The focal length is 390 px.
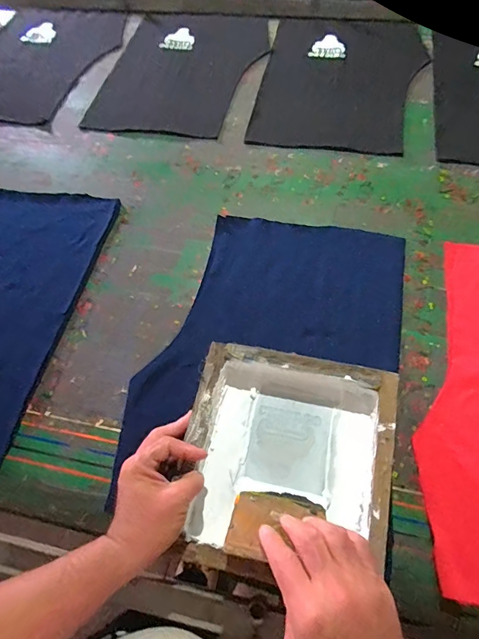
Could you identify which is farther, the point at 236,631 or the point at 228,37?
the point at 228,37

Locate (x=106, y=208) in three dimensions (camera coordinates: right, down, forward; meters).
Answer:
(-0.243, -0.203, 0.717)

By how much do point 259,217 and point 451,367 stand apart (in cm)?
38.3

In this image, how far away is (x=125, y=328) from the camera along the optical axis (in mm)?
605

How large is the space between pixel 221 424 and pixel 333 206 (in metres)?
0.423

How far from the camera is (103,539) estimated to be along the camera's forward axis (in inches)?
15.66

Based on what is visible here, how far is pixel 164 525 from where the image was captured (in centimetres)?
40.5

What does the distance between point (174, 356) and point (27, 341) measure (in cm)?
23.5

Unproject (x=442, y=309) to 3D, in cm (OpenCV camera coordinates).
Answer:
(30.1, -1.4, 58.3)

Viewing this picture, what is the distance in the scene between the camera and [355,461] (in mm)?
491

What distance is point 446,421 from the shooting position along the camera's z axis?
0.503 m

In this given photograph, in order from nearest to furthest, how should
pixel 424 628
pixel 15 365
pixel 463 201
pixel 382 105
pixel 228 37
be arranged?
pixel 424 628
pixel 15 365
pixel 463 201
pixel 382 105
pixel 228 37

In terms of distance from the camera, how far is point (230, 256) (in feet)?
2.127

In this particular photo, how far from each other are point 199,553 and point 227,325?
298 millimetres

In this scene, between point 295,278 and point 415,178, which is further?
point 415,178

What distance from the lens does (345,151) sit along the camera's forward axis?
0.757 metres

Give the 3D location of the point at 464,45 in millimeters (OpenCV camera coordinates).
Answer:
(496, -602, 863)

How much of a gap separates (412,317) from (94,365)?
476mm

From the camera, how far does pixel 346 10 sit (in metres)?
0.966

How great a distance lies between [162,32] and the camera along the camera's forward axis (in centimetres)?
98.0

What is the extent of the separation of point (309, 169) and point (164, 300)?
37.2cm

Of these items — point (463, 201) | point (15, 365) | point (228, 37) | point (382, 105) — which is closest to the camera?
point (15, 365)

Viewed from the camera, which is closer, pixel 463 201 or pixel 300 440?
pixel 300 440
